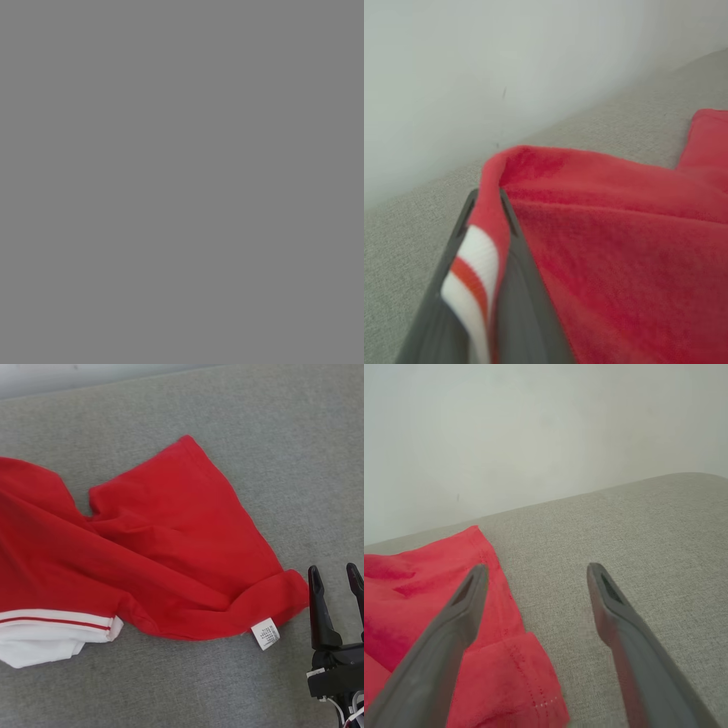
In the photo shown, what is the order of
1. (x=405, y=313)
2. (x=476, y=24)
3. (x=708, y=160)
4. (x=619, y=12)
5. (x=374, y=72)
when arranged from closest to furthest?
(x=405, y=313), (x=708, y=160), (x=374, y=72), (x=476, y=24), (x=619, y=12)

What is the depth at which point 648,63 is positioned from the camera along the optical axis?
2.000 ft

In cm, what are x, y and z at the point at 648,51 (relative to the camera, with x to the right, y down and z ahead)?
(20.4, -26.4, 59.1)

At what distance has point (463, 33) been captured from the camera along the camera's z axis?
0.344 m

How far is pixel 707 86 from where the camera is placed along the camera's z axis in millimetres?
397

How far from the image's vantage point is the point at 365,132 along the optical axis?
31.9 cm

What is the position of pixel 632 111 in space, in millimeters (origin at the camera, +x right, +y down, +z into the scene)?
(102, -84, 349)

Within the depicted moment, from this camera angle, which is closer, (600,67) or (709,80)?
(709,80)

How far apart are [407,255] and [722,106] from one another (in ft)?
1.209

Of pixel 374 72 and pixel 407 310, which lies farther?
pixel 374 72

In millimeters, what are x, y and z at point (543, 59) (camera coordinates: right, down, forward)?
(-5, -201, 444)

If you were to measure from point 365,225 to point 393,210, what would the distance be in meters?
0.027

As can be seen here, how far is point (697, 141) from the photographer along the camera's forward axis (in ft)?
0.915

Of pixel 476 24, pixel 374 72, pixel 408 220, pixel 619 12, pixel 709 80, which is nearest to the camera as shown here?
pixel 408 220

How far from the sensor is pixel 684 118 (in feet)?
1.066

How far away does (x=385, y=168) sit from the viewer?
36.0cm

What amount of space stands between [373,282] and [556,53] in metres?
0.432

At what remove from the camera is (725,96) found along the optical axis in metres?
0.368

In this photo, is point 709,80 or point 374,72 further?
point 709,80

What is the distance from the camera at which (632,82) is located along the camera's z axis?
0.608 metres

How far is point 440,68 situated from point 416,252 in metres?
0.274

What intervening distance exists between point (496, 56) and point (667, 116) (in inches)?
9.55

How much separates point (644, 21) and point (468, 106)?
0.378 meters
